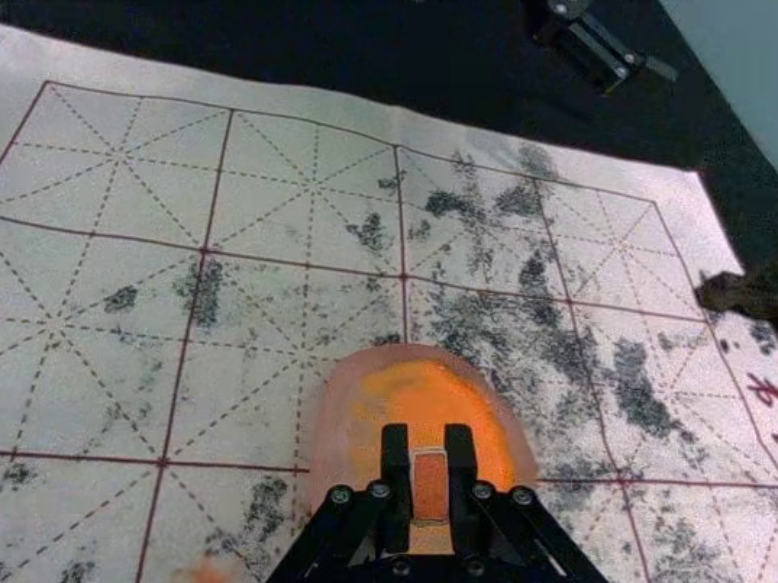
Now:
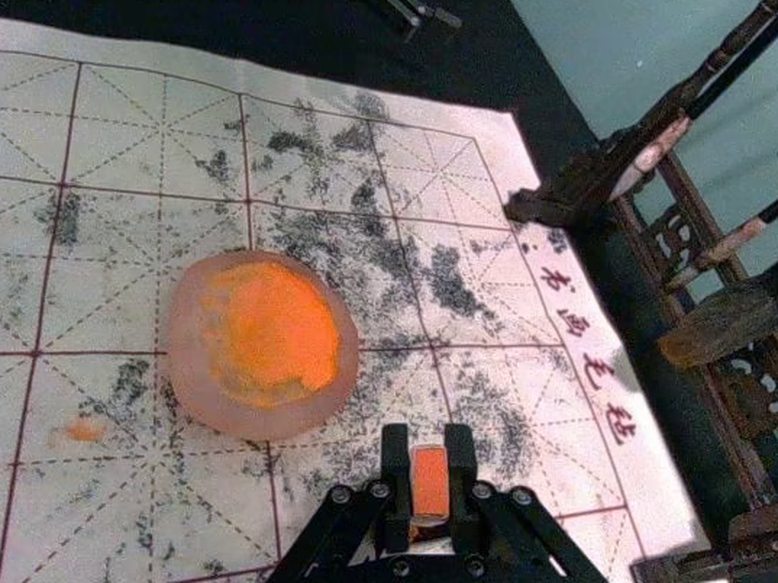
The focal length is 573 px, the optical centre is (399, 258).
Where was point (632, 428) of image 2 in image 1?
out of view
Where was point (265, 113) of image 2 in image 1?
[422, 169]
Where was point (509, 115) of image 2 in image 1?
[694, 174]
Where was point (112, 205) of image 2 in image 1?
[255, 276]
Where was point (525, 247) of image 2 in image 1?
[724, 344]
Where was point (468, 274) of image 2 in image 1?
[658, 379]
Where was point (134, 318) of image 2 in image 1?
[272, 422]
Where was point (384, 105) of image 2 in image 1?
[551, 160]
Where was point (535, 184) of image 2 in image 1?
[733, 264]
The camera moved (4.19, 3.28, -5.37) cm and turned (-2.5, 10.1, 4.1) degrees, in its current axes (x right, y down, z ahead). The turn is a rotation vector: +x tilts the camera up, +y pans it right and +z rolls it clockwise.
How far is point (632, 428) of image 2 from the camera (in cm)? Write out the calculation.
Match in image 1: out of view, so can't triangulate
Depth ≈ 35.5 cm
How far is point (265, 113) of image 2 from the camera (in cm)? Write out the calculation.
Match in image 1: (422, 169)
Lens distortion: small
Corrected for the turn = (422, 169) rotated by (2.5, -10.1, -4.1) degrees = (313, 144)
Shift in x = 313 - 265 = 48 px
Pixels from centre = 313 - 399 = -86 px
Depth = (focal length · move right - pixels from centre · move ahead) / shift = (573 · 4.19 - (-86) · (-5.37)) / 48 = (2400.87 - 461.82) / 48 = 1939.05 / 48 = 40.4 cm
